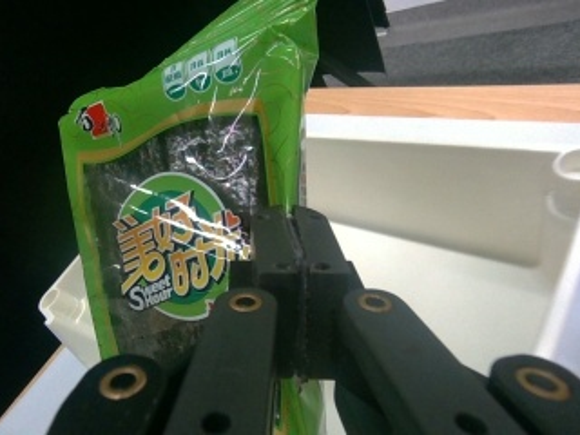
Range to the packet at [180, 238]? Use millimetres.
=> 130 millimetres, roughly.
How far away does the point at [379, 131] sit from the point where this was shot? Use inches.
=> Looks like 14.8 inches.
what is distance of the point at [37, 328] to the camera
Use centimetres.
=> Roughly 99.5 centimetres from the viewpoint.
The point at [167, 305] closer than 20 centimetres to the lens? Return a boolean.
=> true
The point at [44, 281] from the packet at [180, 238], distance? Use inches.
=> Just about 42.5 inches.
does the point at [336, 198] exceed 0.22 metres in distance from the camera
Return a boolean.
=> true
